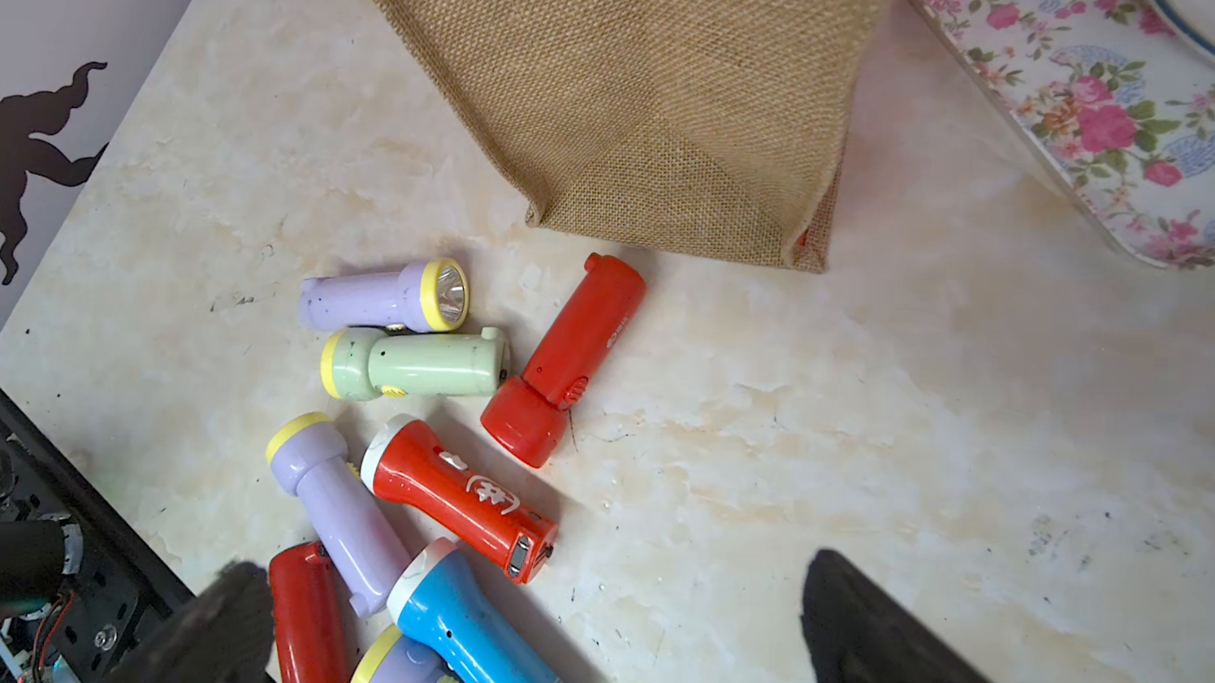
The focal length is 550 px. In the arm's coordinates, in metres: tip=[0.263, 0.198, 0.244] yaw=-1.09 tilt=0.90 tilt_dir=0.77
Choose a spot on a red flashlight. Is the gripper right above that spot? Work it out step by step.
Red flashlight: pixel (526, 411)
Spot straight below the gripper: (681, 541)
Offset right in the image ≈ -0.075 m
Offset up in the image ≈ 0.063 m
Image right, in the arm's axes = (cos(yaw), sin(yaw)) = (cos(-1.09), sin(-1.09)) = (0.462, -0.887)
Image up, in the arm's axes = (-sin(yaw), cos(yaw)) = (0.887, 0.462)
Move = offset right × image right + offset up × image up = -0.075 × (0.462, -0.887) + 0.063 × (0.887, 0.462) = (0.021, 0.096) m
Target = tip + move = (0.263, 0.198) + (0.021, 0.096) = (0.284, 0.294) m
Length of the move = √(0.021² + 0.096²) = 0.098 m
Lined up (within 0.02 m)? 0.098 ≥ 0.02, so no
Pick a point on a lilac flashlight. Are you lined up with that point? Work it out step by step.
Lilac flashlight: pixel (418, 296)
Spot straight below the gripper: (681, 541)
Offset right in the image ≈ -0.147 m
Offset up in the image ≈ 0.133 m
Image right, in the arm's axes = (cos(yaw), sin(yaw)) = (cos(-1.09), sin(-1.09)) = (0.462, -0.887)
Image up, in the arm's axes = (-sin(yaw), cos(yaw)) = (0.887, 0.462)
Move = offset right × image right + offset up × image up = -0.147 × (0.462, -0.887) + 0.133 × (0.887, 0.462) = (0.050, 0.192) m
Target = tip + move = (0.263, 0.198) + (0.050, 0.192) = (0.313, 0.390) m
Length of the move = √(0.050² + 0.192²) = 0.198 m
Lined up (within 0.02 m)? 0.198 ≥ 0.02, so no
